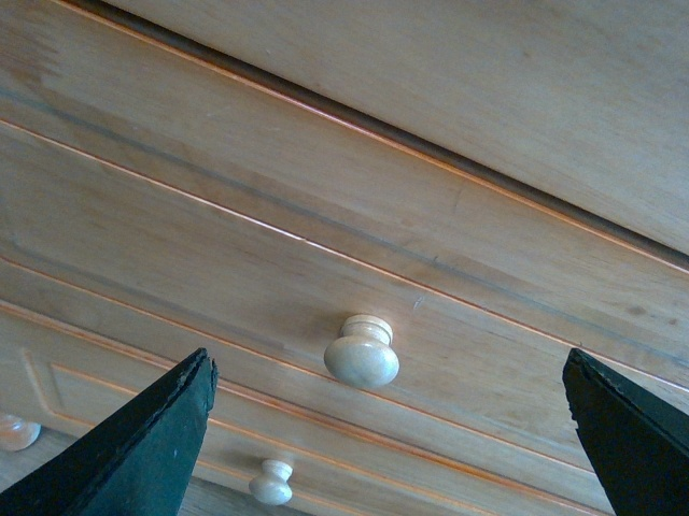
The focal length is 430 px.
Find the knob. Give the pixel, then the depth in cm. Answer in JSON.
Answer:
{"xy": [363, 350], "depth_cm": 13.9}

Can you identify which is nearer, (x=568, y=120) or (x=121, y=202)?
(x=568, y=120)

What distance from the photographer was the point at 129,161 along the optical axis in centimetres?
12.4

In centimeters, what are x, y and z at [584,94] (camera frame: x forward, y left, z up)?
(9.0, -5.0, 3.6)

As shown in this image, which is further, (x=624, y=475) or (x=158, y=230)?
(x=158, y=230)

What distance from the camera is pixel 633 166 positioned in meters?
0.098

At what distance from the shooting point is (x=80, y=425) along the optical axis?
0.883 feet

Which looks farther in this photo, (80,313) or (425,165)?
(80,313)

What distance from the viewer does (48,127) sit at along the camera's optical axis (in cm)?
12.1

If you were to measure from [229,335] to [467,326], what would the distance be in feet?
0.305

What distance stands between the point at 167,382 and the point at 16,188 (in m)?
0.106

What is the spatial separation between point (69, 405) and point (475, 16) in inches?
11.26

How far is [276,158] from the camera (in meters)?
0.115

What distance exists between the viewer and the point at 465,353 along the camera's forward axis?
15.5 cm

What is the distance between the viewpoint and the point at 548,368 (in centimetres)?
15.2

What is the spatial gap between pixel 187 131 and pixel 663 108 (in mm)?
112

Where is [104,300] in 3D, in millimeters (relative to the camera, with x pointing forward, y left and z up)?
(173, 98, -15)

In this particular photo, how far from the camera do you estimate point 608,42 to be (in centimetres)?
8.3
